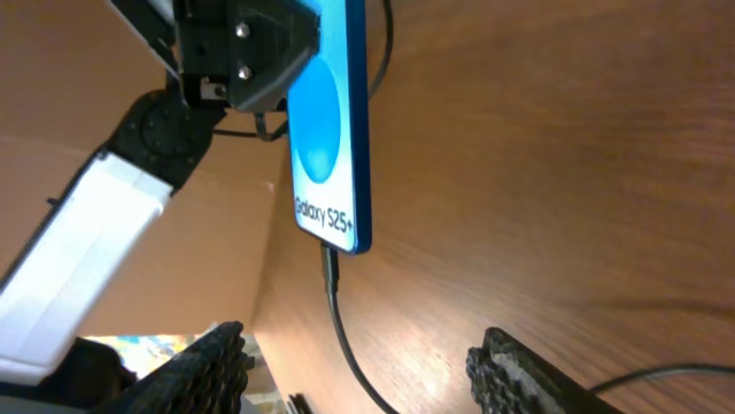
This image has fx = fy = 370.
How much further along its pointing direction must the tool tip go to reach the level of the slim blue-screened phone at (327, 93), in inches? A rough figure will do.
Roughly 3 inches ahead of the tips.
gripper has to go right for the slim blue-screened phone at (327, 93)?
nope
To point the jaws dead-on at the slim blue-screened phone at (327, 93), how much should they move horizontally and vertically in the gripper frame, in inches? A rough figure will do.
Shift 1 inch left and 2 inches up.
